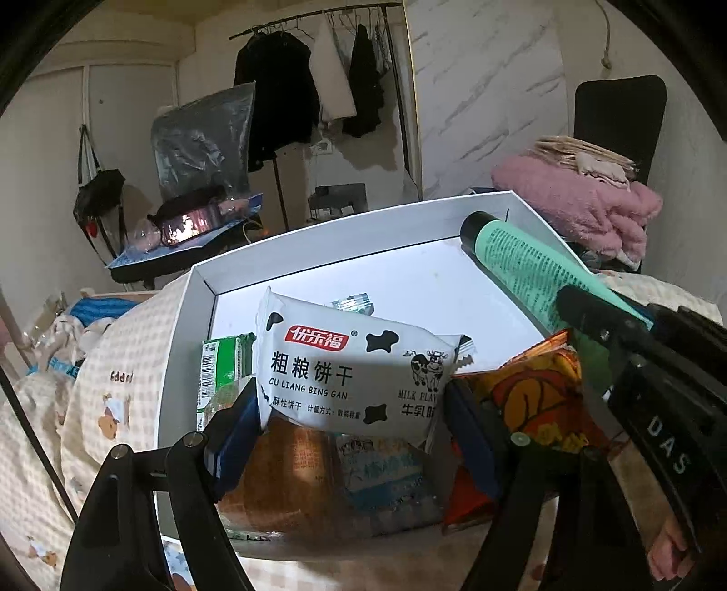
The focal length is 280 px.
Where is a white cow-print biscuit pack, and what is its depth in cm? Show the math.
Pixel: (329, 368)
Opposite edges: (332, 431), (361, 314)
Span in pixels = √((361 - 332)² + (431 - 314)²) = 121 px
True span ≈ 4.3 cm
Distance = focal length × true span / span in pixels = 280 × 4.3 / 121 = 10.0 cm
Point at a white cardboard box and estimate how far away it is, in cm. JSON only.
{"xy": [402, 255], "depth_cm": 20.4}
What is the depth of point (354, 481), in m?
0.106
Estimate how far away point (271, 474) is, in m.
0.090
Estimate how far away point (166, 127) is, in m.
0.720
